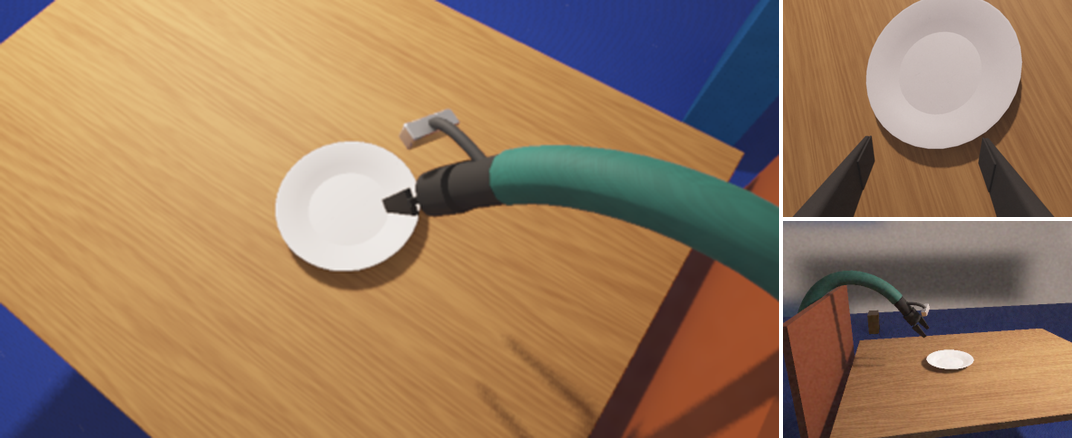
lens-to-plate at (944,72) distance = 27.9 cm
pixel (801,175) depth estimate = 34.3 cm
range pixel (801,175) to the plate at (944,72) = 31.7 cm
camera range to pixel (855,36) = 35.1 cm
